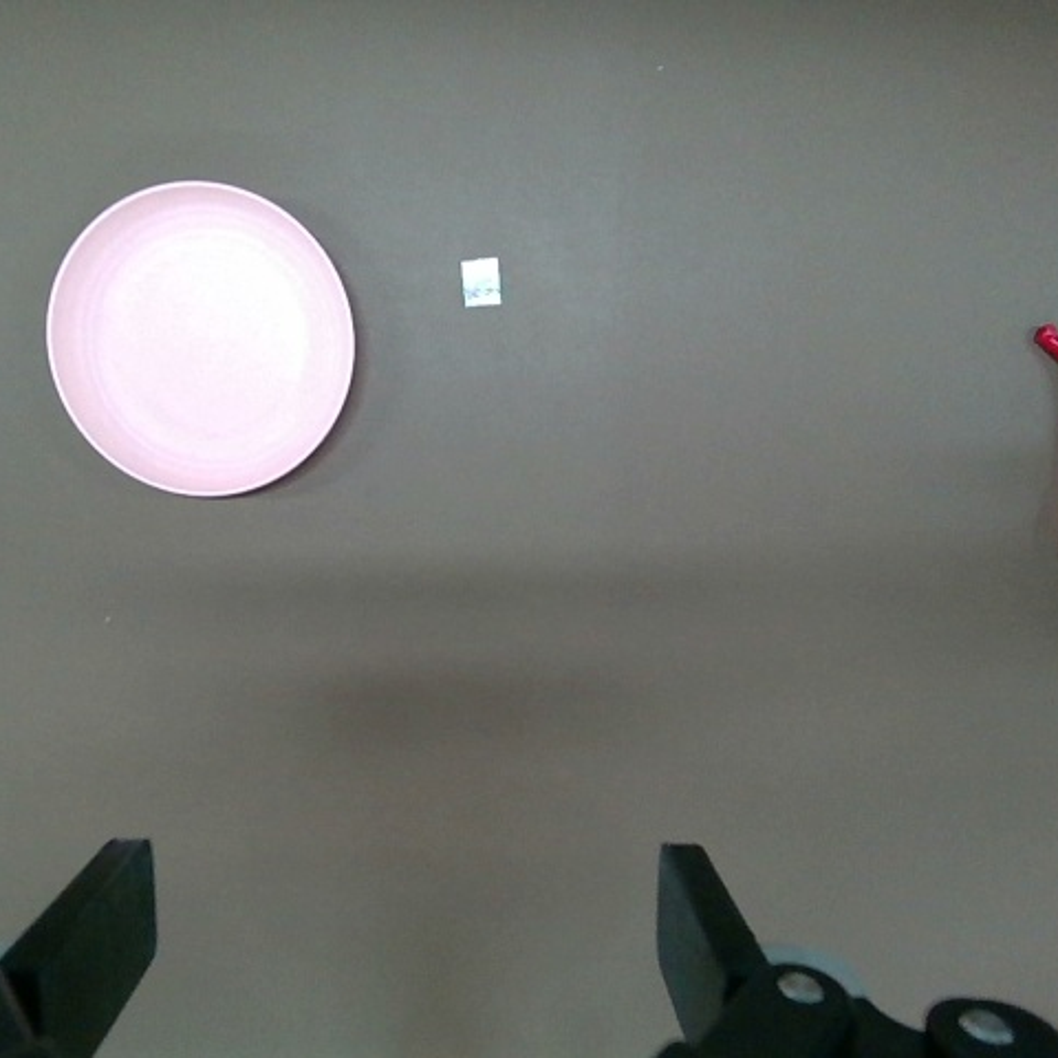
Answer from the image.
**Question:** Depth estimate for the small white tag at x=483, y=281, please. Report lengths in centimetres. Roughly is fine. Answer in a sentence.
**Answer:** The small white tag at x=483, y=281 has a depth from the camera of 56 cm.

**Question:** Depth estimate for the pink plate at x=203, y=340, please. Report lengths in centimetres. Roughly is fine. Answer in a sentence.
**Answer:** The pink plate at x=203, y=340 has a depth from the camera of 57 cm.

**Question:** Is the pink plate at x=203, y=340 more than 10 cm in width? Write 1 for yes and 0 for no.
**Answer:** 1

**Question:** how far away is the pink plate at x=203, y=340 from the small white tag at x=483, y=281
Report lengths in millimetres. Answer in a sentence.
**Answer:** A straight line from the small white tag at x=483, y=281 to the pink plate at x=203, y=340 would be 190 mm long.

